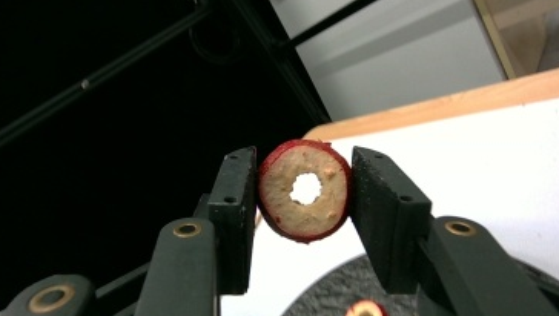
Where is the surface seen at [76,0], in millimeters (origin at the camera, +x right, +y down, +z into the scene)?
(-708, -548, 1141)

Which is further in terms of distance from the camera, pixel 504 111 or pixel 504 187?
pixel 504 111

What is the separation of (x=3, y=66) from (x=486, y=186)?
4.293 feet

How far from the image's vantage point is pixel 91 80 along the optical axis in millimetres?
1117

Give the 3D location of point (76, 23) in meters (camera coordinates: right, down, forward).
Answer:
(-0.706, -0.467, 1.140)

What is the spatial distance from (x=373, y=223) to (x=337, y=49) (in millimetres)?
1635

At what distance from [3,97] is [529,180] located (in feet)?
4.309

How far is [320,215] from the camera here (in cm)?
9.6

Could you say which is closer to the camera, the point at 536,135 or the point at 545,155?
the point at 545,155

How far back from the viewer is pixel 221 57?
4.799ft

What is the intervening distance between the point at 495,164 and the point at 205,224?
29.1 cm

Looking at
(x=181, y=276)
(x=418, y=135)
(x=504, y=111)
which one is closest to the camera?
(x=181, y=276)

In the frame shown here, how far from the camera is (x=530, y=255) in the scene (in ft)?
0.671

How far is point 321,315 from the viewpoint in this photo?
24.3cm

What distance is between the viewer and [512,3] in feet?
3.852

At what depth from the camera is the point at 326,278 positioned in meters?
0.262

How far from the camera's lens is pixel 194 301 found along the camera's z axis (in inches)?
1.98

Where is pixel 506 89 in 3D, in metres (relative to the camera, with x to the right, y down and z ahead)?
(0.265, -0.080, 0.389)

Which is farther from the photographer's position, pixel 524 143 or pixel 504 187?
pixel 524 143

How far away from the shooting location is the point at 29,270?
3.411 ft

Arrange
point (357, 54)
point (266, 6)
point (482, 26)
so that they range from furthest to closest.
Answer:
point (357, 54) > point (266, 6) > point (482, 26)

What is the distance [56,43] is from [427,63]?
141.7cm

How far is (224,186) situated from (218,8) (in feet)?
4.934
